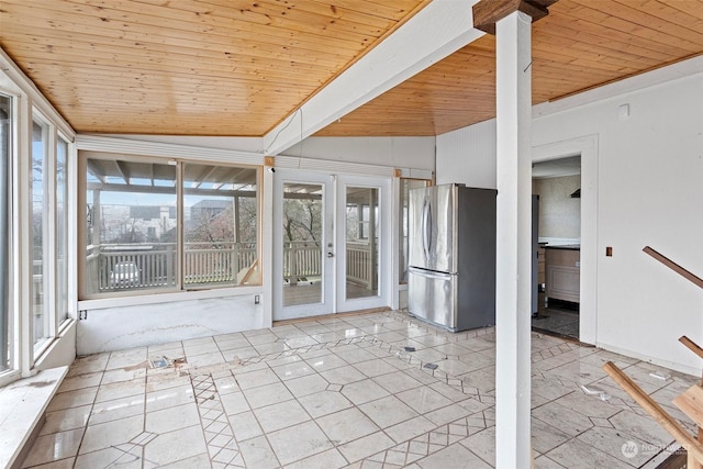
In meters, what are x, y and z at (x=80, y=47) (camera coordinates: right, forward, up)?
(-1.58, 2.07, 1.09)

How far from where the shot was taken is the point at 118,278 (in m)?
3.83

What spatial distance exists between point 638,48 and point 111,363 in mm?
5209

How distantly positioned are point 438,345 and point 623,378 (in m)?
2.98

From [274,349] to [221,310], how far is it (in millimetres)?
988

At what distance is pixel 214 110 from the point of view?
336 centimetres

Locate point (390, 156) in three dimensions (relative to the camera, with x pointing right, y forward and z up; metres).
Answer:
(0.60, 5.43, 1.20)

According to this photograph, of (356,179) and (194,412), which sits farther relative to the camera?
(356,179)

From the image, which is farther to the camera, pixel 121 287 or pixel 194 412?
pixel 121 287

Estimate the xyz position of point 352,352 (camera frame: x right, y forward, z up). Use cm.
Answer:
(1, 366, -122)

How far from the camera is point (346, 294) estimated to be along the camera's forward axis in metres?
5.23

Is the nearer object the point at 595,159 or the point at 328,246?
the point at 595,159

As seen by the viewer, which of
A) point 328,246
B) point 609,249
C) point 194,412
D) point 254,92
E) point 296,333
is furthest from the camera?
point 328,246

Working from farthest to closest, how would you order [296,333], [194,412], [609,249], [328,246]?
[328,246]
[296,333]
[609,249]
[194,412]

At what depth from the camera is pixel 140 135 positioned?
389cm

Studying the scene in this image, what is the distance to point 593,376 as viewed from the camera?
303 cm

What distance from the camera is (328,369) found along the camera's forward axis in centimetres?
323

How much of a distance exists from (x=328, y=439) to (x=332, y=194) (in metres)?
3.42

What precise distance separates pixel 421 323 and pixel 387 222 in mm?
1586

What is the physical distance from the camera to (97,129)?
11.9 ft

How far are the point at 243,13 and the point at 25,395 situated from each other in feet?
8.85

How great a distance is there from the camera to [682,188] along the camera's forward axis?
10.0 feet

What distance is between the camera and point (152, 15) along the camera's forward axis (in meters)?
1.79
